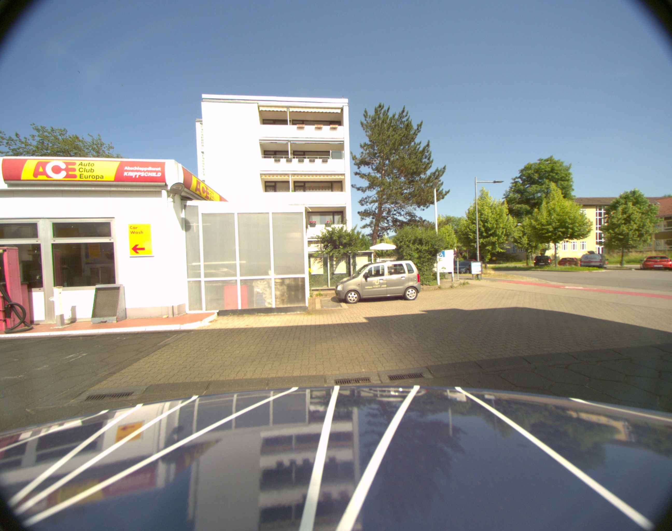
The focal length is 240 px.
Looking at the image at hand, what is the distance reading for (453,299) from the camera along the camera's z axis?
9655 millimetres

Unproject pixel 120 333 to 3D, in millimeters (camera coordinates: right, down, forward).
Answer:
(-5352, 1609, 5817)

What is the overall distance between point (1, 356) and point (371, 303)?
9.59 metres

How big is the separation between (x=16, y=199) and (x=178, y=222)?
3.77 meters

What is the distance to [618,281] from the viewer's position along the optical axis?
14845 millimetres

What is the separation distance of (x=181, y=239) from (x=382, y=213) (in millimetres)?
19500

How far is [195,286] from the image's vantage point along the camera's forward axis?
710cm

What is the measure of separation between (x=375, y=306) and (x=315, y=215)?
13649 mm

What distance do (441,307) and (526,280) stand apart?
13552 mm

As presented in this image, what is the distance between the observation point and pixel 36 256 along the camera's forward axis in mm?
6607

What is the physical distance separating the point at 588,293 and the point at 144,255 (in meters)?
16.6

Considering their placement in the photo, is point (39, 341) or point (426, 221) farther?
point (426, 221)

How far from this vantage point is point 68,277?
17.4 meters

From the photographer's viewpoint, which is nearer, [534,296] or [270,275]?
[270,275]

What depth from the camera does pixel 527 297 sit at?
9.23 meters

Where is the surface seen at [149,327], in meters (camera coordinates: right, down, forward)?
(-4.98, 1.58, 6.27)

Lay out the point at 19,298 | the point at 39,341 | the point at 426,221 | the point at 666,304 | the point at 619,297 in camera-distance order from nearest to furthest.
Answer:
the point at 39,341
the point at 19,298
the point at 666,304
the point at 619,297
the point at 426,221

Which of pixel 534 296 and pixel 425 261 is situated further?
pixel 425 261

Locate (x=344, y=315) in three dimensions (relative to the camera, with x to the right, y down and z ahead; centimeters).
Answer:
(23, 152, 761)

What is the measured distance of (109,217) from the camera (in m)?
6.39

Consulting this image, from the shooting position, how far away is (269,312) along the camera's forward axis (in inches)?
290

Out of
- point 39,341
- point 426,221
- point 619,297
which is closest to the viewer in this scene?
point 39,341

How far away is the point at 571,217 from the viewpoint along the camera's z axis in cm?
2253
